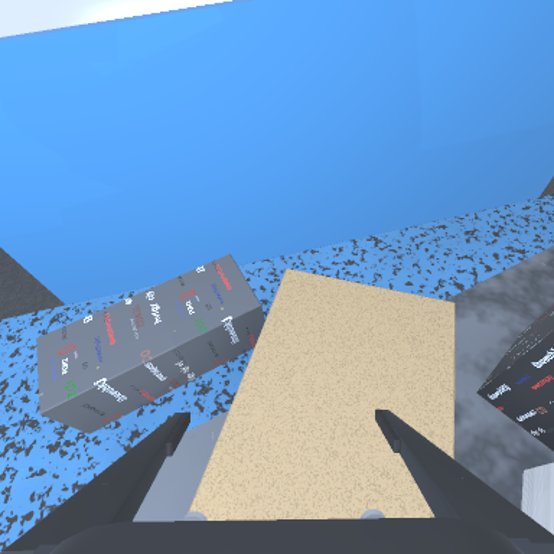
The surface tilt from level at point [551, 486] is 90 degrees.
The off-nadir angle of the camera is 38 degrees.
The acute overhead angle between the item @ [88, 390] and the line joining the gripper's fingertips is 28 degrees.
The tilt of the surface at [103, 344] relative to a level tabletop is 0 degrees.
